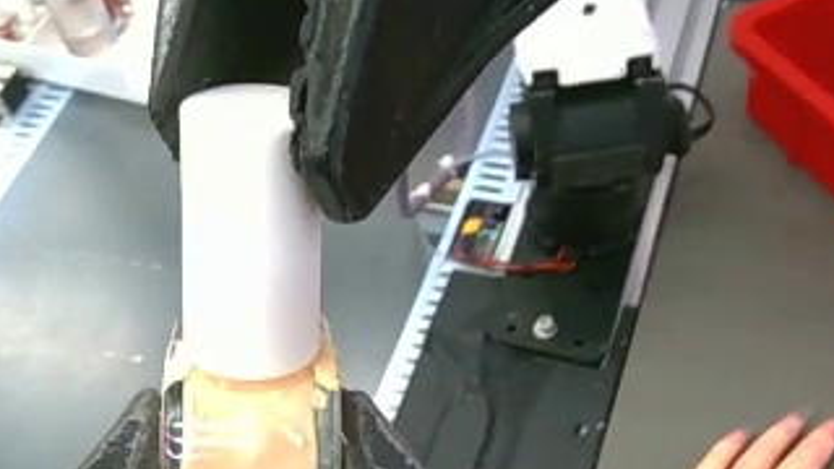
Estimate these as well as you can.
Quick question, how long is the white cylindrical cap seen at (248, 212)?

0.032 m.

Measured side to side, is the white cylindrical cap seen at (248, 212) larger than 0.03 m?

No.

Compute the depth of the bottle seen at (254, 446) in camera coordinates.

0.111 m.

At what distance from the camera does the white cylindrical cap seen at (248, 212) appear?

0.105 m.

